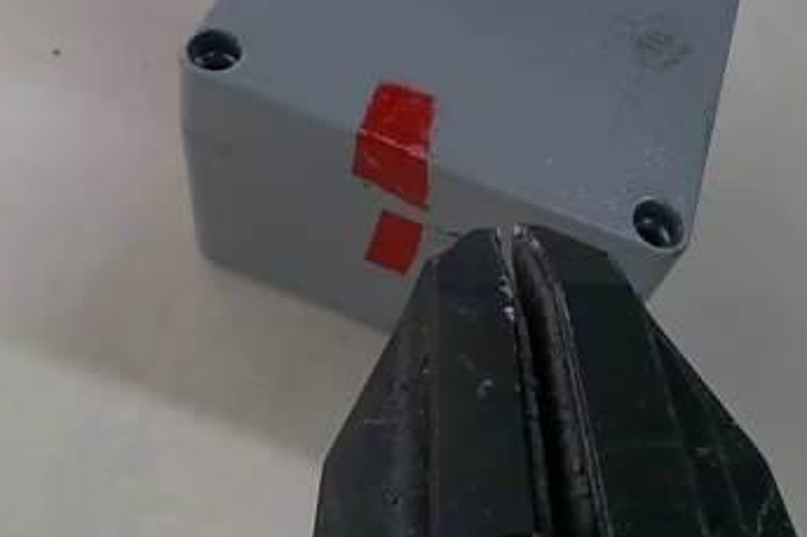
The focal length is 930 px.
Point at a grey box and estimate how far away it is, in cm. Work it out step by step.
Location: (557, 10)
Opposite edges: (216, 2), (700, 183)
Size in pixels = sqrt((700 - 216)^2 + (183 - 2)^2) = 517 px
Actual size: about 7.5 cm
Depth = focal length * actual size / size in pixels = 930 * 7.5 / 517 = 13.5 cm
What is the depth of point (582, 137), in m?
0.13
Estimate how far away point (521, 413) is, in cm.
6.7
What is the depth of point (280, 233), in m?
0.15
